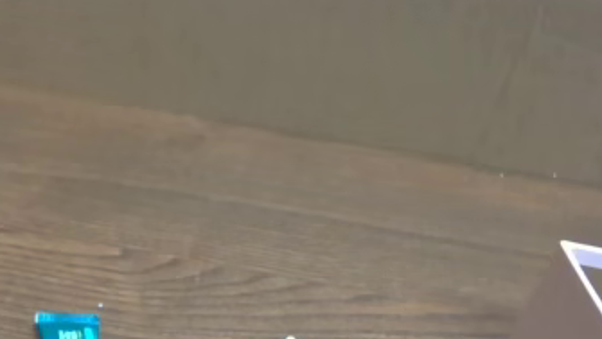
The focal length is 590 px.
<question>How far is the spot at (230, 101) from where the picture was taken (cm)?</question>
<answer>60.3</answer>
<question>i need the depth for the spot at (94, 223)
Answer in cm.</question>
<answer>40.7</answer>
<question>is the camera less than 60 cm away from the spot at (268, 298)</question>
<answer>Yes</answer>
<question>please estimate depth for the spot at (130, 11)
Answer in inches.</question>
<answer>21.9</answer>
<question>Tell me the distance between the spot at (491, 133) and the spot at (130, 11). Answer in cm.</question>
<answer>38.5</answer>
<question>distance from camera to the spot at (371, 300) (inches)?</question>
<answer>15.8</answer>
